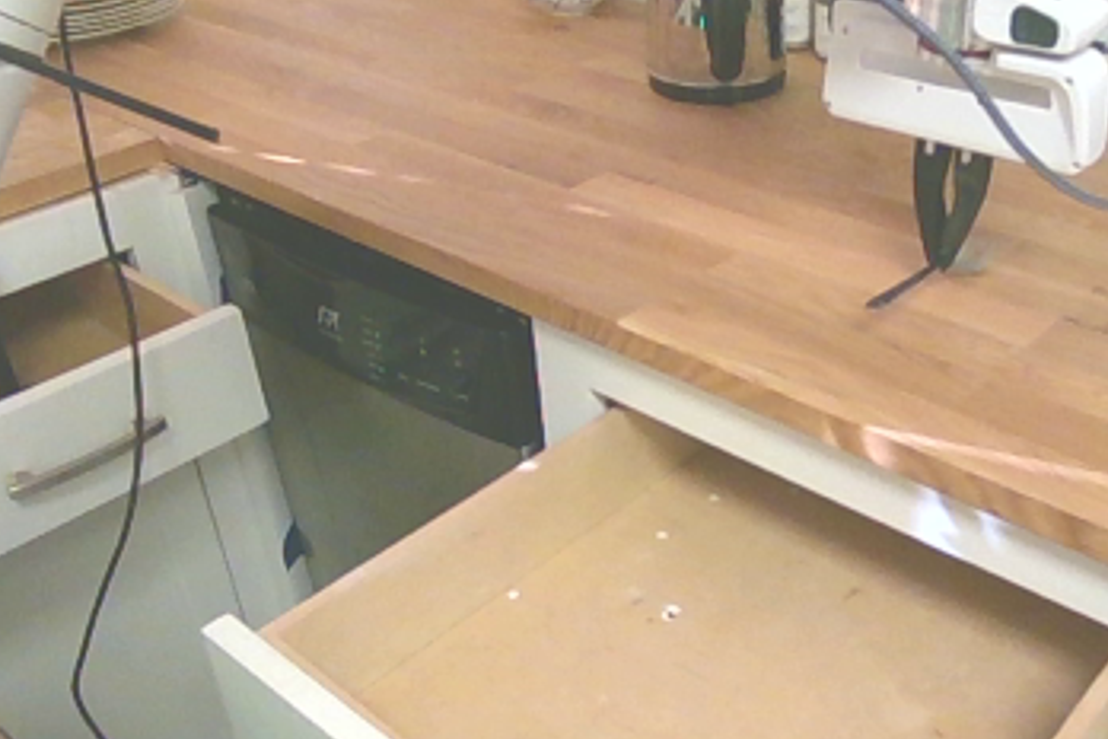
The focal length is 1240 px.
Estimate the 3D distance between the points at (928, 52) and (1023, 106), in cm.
7.1
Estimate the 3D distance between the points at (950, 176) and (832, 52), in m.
0.119
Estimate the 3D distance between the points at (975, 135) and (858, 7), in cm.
12.3
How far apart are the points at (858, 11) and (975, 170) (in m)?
0.135
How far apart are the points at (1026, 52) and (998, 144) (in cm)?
6.8
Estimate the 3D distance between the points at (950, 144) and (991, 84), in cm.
5.9
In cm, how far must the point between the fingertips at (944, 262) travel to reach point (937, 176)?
7.0
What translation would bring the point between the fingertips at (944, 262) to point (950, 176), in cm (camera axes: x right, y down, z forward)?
-0.4, -5.5, -4.6
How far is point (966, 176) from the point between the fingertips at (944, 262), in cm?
7.6
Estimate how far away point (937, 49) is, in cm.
79.9
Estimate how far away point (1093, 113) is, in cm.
76.7
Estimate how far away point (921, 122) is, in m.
0.843
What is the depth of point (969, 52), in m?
0.791
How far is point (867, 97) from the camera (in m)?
0.861
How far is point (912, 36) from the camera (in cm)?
82.0
